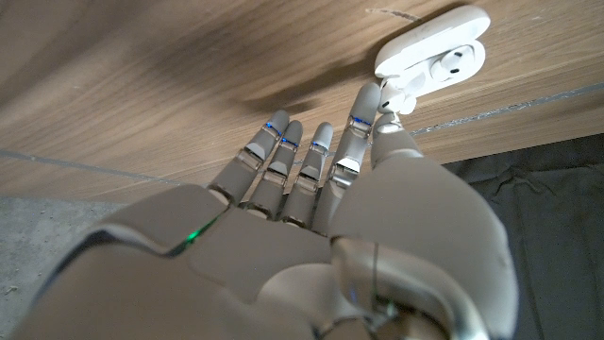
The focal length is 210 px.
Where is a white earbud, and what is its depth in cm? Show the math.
Location: (451, 66)
Edges: (431, 76), (473, 54)
Size in the image = sqrt((473 - 431)^2 + (76 - 54)^2) = 47 px
True size ≈ 2.8 cm
Depth = focal length * true size / size in the image = 210 * 2.8 / 47 = 12.5 cm
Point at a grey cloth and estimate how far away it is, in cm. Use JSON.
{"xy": [540, 182], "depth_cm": 45.0}
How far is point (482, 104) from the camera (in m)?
0.23
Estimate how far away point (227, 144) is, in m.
0.26
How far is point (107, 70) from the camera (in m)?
0.13
